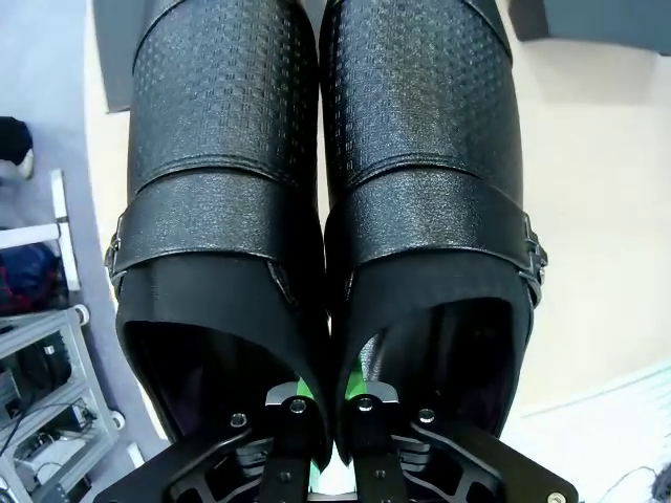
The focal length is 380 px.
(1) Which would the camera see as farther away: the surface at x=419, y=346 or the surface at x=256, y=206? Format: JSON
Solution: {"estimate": "surface at x=419, y=346"}
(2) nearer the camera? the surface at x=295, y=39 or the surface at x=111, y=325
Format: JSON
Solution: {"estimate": "surface at x=295, y=39"}
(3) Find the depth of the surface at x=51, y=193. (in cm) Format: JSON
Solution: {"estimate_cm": 130.2}
